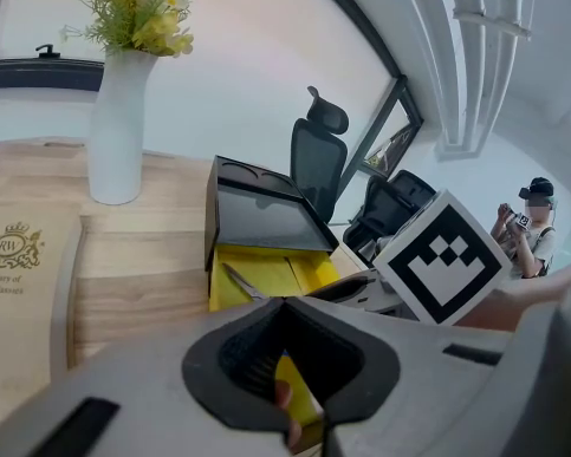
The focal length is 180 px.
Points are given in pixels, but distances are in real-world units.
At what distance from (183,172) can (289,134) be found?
33.94 inches

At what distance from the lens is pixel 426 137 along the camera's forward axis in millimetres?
1773

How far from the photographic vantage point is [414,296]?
92mm

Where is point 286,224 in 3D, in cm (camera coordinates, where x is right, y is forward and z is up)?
(0.2, 30.5, 0.6)

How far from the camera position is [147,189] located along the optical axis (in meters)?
0.291

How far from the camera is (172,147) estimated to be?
72.6 cm

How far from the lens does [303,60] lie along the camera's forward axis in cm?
75.4

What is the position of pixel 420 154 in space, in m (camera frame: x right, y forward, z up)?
(1.740, 1.863, 0.919)

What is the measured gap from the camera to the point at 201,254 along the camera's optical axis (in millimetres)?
253

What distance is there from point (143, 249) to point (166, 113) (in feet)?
2.463

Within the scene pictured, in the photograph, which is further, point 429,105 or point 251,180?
point 429,105

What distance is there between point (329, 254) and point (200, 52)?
923 millimetres

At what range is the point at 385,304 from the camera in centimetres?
11.5

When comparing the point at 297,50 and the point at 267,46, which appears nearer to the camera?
the point at 267,46

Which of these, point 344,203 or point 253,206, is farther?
point 344,203

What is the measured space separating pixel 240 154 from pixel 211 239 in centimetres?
90.0

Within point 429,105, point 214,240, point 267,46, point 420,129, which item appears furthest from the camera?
point 420,129

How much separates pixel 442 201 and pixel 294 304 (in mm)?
105

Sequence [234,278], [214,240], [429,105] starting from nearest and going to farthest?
[214,240] → [234,278] → [429,105]

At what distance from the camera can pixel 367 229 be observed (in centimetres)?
111.3

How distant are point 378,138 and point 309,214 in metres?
2.113

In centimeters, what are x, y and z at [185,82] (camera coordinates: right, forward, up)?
(-43.7, 56.0, 62.8)

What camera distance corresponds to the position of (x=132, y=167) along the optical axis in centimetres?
22.3
